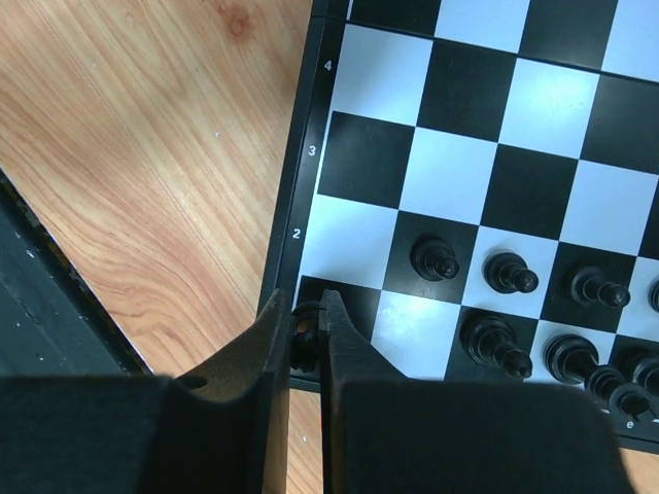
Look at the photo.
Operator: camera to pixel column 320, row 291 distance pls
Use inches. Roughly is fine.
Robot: About 7 inches.
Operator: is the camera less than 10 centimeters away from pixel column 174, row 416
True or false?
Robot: true
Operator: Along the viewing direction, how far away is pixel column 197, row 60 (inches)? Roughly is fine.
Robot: It's about 7 inches away.
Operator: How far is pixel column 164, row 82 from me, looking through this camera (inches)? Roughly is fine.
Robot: 7 inches.
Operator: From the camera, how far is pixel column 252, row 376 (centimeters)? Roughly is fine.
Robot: I'd say 8 centimeters.
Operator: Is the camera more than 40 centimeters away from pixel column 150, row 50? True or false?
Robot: false
